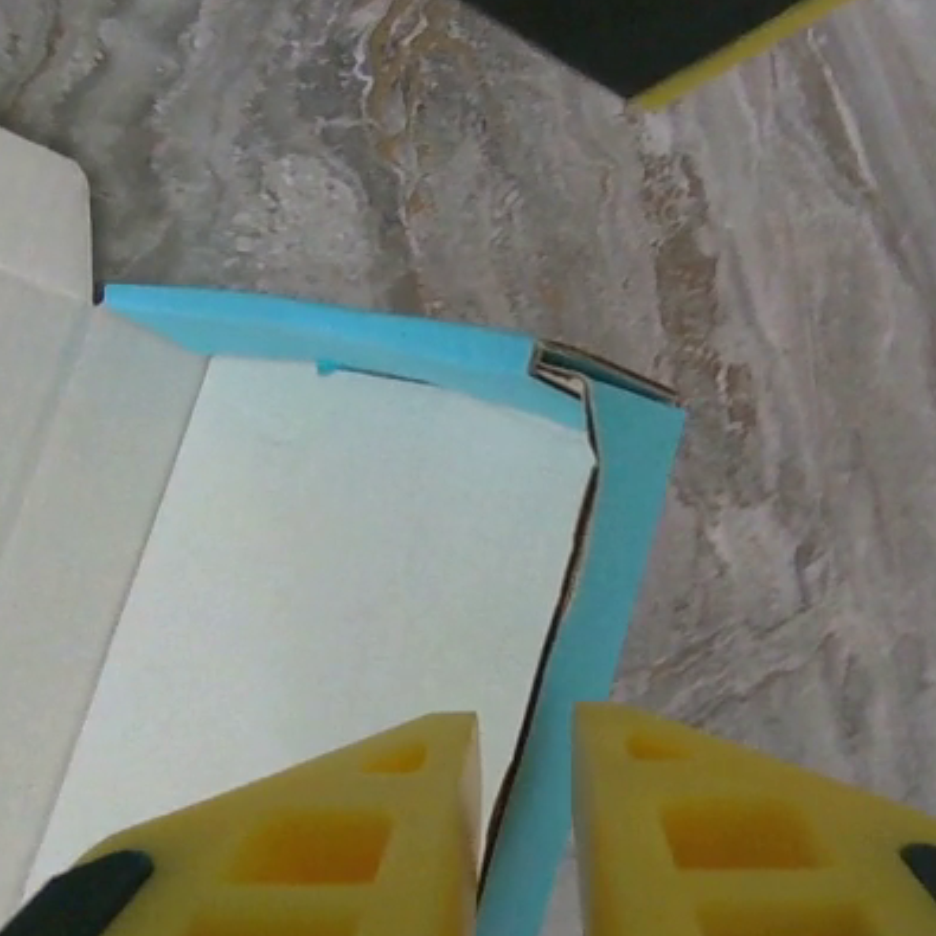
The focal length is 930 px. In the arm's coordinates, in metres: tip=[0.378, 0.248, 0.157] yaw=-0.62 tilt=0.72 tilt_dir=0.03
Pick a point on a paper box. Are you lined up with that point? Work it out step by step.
Paper box: pixel (105, 562)
Where the gripper would land, going straight down: (292, 617)
Error right in the image ~ -0.016 m
Error up in the image ~ 0.001 m
Image right, in the arm's axes = (cos(yaw), sin(yaw)) = (cos(-0.62), sin(-0.62)) = (0.814, -0.581)
Image up, in the arm's axes = (-sin(yaw), cos(yaw)) = (0.581, 0.814)
Move = error right * image right + error up * image up = -0.016 * (0.814, -0.581) + 0.001 * (0.581, 0.814) = (-0.012, 0.010) m
Target = tip + move = (0.378, 0.248) + (-0.012, 0.010) = (0.366, 0.258) m
Distance to move = sqrt((-0.012)**2 + 0.010**2) = 0.016 m
Lined up (within 0.02 m)? 0.016 < 0.02, so yes
